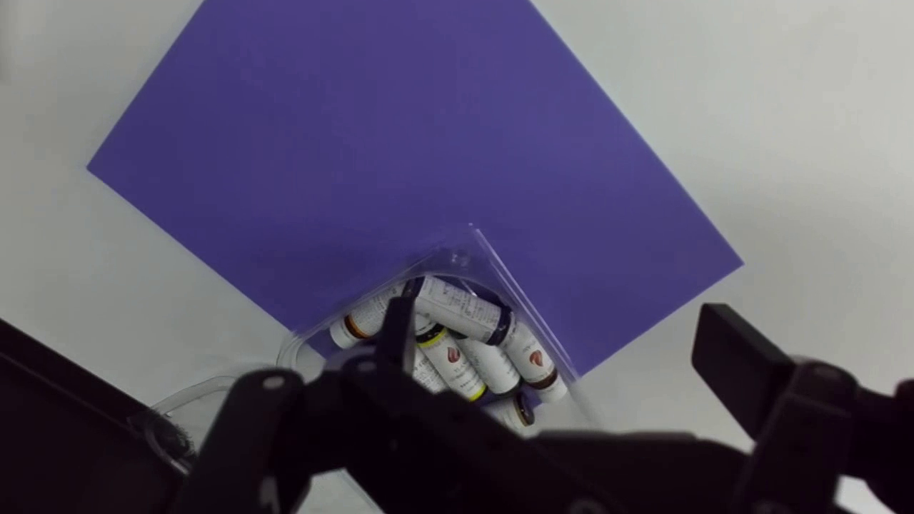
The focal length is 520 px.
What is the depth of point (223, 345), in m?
0.380
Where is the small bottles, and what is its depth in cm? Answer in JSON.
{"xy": [454, 363], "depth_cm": 34.6}
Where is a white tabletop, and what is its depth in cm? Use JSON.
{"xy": [806, 143], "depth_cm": 29.5}
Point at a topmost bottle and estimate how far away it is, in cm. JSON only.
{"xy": [460, 307], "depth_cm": 30.1}
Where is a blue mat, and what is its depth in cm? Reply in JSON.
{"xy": [428, 128], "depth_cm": 30.1}
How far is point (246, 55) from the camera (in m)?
0.289
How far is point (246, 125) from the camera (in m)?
0.307
